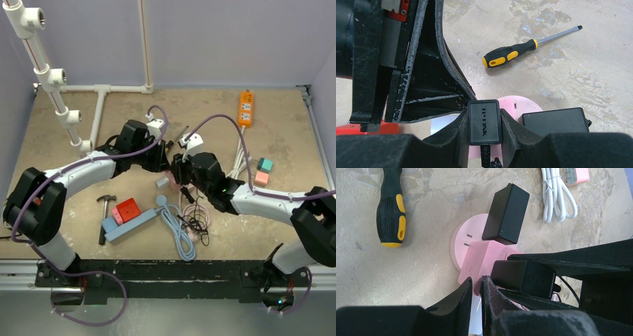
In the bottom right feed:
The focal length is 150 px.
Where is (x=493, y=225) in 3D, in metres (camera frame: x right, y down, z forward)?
(0.009, -0.035, 0.188)

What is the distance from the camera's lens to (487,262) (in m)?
0.151

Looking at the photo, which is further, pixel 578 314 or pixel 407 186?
pixel 407 186

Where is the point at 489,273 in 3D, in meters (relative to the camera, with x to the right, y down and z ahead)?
(0.003, 0.020, 0.152)

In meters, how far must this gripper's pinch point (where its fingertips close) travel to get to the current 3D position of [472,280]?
0.011

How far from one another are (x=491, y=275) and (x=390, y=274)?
5.24 inches

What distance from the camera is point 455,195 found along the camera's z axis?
0.223 meters

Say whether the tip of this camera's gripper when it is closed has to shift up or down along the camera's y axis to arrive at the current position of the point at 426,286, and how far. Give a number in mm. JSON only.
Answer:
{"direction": "down", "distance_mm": 22}

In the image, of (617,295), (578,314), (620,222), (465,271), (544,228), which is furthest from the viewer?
(620,222)

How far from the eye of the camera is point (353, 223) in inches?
6.78

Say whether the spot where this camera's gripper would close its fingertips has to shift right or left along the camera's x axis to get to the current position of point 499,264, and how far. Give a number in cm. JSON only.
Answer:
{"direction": "right", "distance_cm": 2.0}

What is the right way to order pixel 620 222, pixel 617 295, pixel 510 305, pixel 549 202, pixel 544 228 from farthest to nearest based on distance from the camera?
pixel 620 222 → pixel 544 228 → pixel 549 202 → pixel 617 295 → pixel 510 305

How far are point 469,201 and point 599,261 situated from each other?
189 mm

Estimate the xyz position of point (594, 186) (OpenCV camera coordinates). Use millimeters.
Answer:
(271, -167, 374)

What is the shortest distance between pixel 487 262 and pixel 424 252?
103mm

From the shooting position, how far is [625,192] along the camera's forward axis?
43.9cm

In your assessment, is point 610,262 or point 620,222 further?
point 620,222

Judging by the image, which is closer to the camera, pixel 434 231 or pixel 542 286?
pixel 542 286

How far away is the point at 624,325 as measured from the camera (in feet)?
0.257

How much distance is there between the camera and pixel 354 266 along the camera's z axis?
17.4 cm

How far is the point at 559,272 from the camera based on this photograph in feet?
0.422

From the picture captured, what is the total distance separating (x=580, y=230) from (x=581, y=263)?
0.303m

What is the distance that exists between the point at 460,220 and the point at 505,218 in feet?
0.266

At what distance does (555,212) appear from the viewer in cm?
28.5

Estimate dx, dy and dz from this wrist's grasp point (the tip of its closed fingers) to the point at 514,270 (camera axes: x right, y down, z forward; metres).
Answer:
(0.030, -0.011, -0.027)

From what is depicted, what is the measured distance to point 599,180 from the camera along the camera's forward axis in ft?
1.253

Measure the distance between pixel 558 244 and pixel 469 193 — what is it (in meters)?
0.216
